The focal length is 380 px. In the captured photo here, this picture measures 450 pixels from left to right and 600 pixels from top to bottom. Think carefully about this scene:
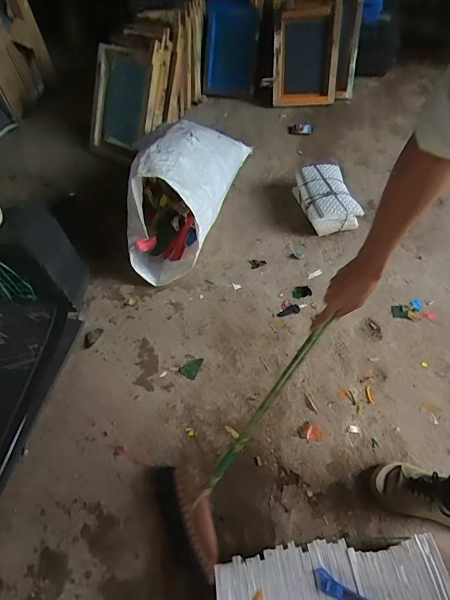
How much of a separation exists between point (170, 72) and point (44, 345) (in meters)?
1.606

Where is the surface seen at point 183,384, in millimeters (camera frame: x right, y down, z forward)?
(-117, 240, 1078)

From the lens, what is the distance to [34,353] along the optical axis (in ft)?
3.654

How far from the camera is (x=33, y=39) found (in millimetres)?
2089

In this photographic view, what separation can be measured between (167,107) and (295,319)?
149.9 centimetres

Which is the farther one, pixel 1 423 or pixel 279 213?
pixel 279 213

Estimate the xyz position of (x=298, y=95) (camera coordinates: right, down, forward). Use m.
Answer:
(0.408, -1.135, 2.105)

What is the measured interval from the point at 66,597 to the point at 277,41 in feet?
8.223

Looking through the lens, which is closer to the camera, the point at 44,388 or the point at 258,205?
the point at 44,388

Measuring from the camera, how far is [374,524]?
84.2 centimetres

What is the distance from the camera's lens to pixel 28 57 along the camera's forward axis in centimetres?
218.2

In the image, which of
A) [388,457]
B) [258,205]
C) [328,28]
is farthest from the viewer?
[328,28]

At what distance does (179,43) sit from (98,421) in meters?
2.103

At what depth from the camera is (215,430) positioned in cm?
99.9

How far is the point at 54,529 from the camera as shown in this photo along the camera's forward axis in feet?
2.905

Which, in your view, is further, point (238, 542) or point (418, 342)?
point (418, 342)

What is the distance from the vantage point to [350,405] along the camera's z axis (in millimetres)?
1017

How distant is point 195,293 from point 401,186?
881 millimetres

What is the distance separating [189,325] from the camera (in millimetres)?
1199

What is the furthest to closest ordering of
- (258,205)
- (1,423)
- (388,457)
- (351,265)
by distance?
(258,205), (1,423), (388,457), (351,265)

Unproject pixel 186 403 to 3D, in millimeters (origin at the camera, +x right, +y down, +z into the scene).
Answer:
(-104, 283, 1041)

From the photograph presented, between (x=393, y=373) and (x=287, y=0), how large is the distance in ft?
6.895

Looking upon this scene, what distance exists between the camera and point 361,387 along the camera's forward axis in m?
1.044
